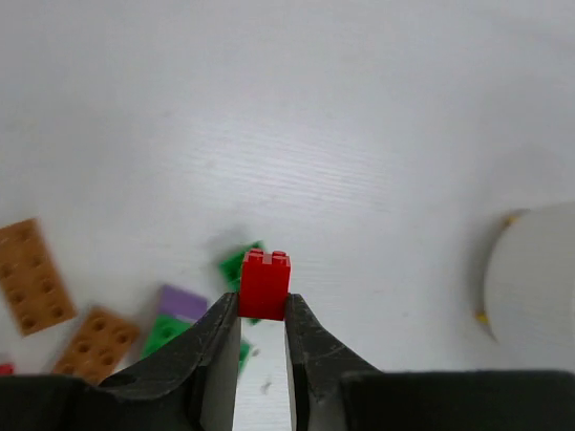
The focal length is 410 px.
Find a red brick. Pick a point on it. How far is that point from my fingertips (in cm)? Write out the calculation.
Where the fingertips would meet: pixel (260, 302), depth ≈ 14.9 cm
Red brick: pixel (264, 283), depth ≈ 14.1 cm
Ahead = object depth - fingertip depth = 14.1 - 14.9 = -0.8 cm
Right of the fingertips ≈ 0.2 cm
Down from the fingertips ≈ -0.7 cm
Distance = √(ahead² + right² + down²) = √((-0.8)² + 0.2² + (-0.7)²) = 1.1 cm
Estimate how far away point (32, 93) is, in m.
0.237
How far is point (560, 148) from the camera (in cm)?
38.1
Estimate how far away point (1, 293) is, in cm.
23.9
